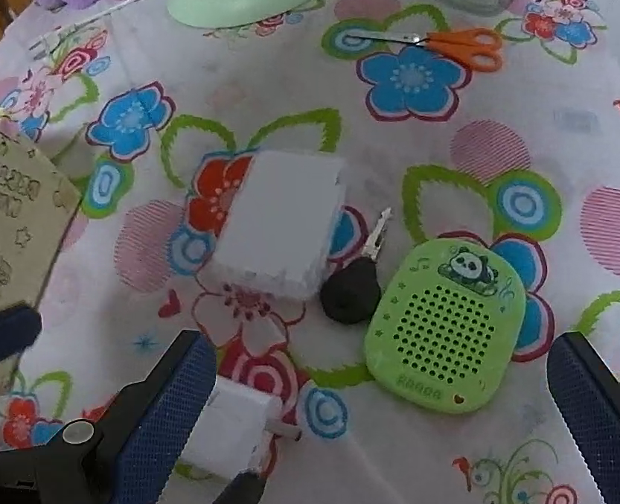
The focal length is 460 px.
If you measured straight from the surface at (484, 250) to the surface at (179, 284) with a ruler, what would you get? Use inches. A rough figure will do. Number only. 7
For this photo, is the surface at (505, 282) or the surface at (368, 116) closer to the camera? surface at (505, 282)
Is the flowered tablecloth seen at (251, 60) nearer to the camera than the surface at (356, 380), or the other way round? surface at (356, 380)
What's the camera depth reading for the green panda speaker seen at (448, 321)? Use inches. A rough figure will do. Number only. 9
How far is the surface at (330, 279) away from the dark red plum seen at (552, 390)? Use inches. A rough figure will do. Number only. not in the image
